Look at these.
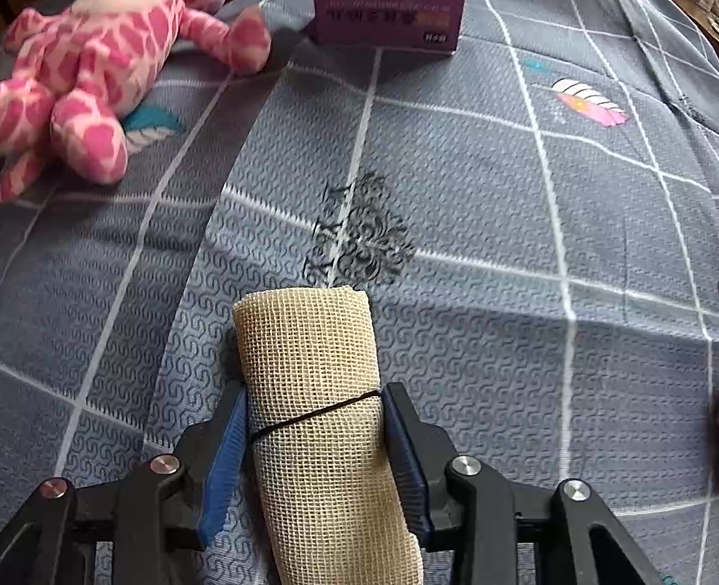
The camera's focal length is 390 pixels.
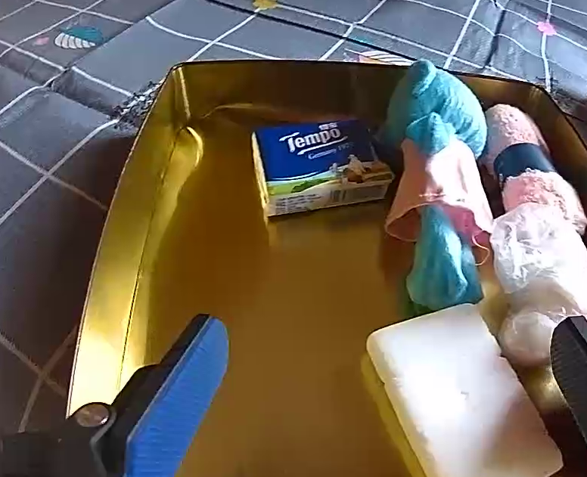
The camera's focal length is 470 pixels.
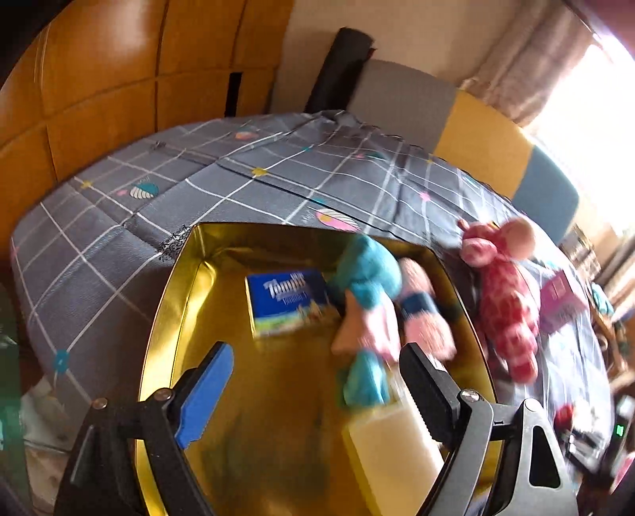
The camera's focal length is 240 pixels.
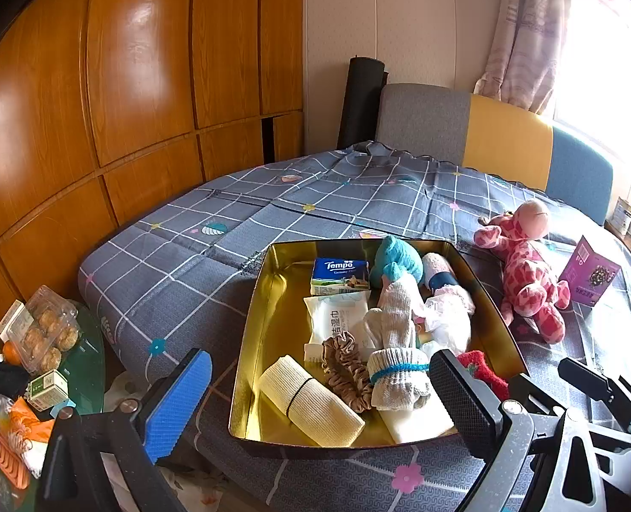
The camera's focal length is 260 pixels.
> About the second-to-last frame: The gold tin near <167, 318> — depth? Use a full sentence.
Looking through the camera, the gold tin near <167, 318> is about 0.166 metres away.
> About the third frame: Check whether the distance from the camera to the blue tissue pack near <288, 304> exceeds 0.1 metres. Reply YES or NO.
YES
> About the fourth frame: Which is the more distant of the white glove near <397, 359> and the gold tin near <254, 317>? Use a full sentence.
Of the white glove near <397, 359> and the gold tin near <254, 317>, the more distant from the viewpoint is the gold tin.
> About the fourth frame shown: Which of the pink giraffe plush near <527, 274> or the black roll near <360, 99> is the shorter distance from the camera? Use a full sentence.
Of the pink giraffe plush near <527, 274> and the black roll near <360, 99>, the shallower in depth is the pink giraffe plush.
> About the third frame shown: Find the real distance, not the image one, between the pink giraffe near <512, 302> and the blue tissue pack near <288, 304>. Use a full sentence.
Between the pink giraffe near <512, 302> and the blue tissue pack near <288, 304>, the distance is 0.256 metres.
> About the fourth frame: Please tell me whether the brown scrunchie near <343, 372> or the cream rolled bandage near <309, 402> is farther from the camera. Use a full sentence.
Ranking the brown scrunchie near <343, 372> and the cream rolled bandage near <309, 402> by depth, the farther comes out as the brown scrunchie.
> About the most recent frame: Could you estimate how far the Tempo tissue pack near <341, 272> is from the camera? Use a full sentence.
The range from the camera to the Tempo tissue pack near <341, 272> is 0.336 metres.
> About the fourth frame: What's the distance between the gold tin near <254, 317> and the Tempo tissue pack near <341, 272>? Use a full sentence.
A string stretched from the gold tin near <254, 317> to the Tempo tissue pack near <341, 272> would measure 0.126 metres.
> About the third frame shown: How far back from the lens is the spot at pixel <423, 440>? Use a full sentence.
The image puts the spot at pixel <423, 440> at a depth of 0.131 metres.
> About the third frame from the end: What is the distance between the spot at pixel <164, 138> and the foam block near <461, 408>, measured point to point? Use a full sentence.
The straight-line distance between the spot at pixel <164, 138> and the foam block near <461, 408> is 0.232 metres.
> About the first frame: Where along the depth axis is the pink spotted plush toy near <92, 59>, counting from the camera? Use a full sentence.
In camera coordinates, the pink spotted plush toy near <92, 59> has a depth of 0.141 metres.
